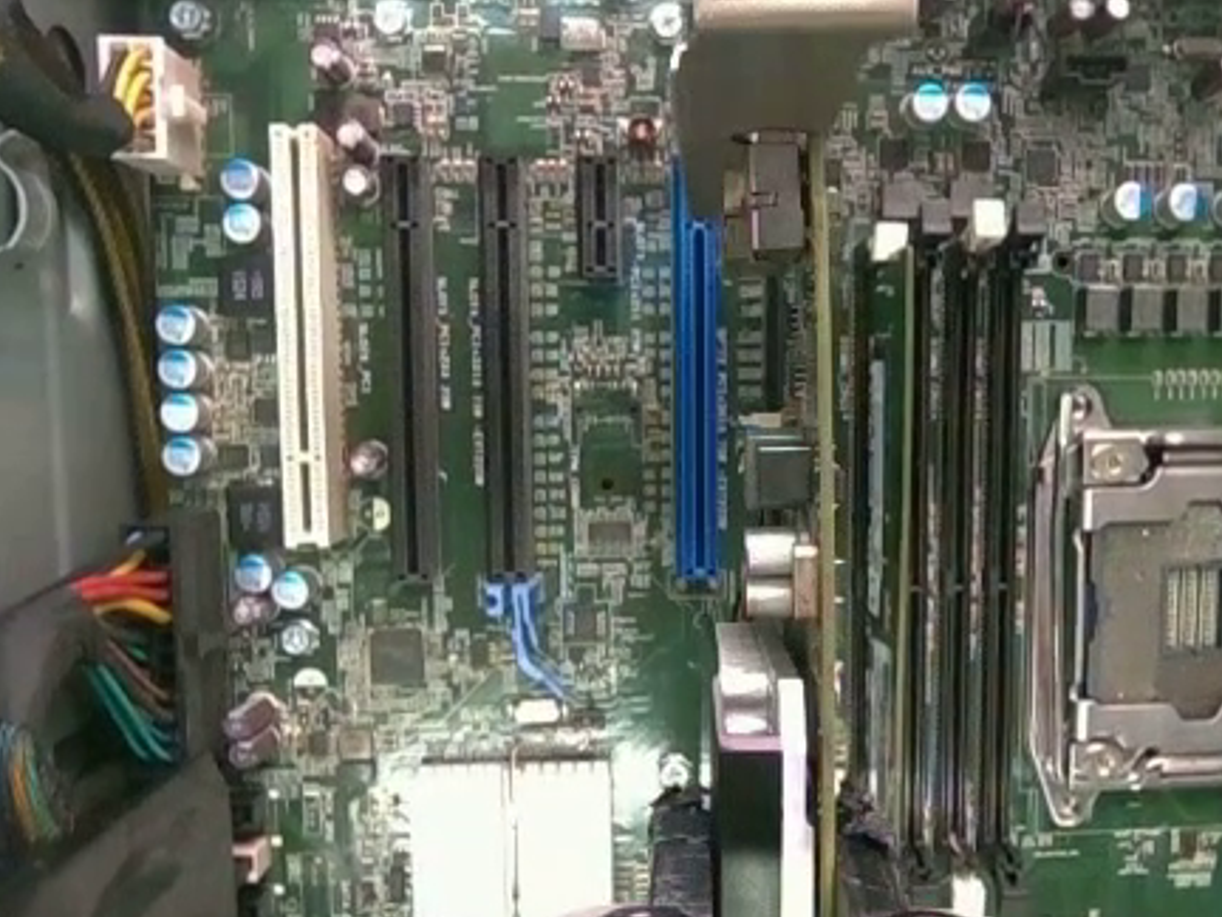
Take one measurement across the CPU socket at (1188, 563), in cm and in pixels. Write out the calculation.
Actual size ≈ 8.4 cm
Edge pixels: (1188, 428), (1188, 788)
Size in the image = 788 - 428 = 360 px
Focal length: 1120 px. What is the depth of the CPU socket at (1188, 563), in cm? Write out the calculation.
Distance = focal length × actual size / size in the image = 1120 × 8.4 / 360 = 26.1 cm
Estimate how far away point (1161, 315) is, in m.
0.246
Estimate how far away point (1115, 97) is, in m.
0.247
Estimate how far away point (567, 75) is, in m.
0.239
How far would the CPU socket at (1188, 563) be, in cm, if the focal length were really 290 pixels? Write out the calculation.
Distance = focal length × actual size / size in the image = 290 × 8.4 / 360 = 6.8 cm
